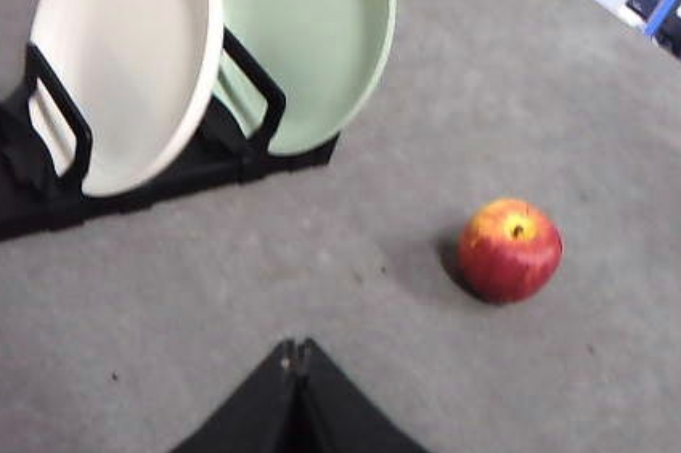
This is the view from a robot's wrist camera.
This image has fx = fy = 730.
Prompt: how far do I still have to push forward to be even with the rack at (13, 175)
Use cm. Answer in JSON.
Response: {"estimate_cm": 38.7}

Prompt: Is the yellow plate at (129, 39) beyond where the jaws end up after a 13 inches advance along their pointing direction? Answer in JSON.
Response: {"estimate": true}

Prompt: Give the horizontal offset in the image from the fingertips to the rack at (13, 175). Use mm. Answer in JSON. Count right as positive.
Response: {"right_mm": -200}

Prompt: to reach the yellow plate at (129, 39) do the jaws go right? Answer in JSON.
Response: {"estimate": false}

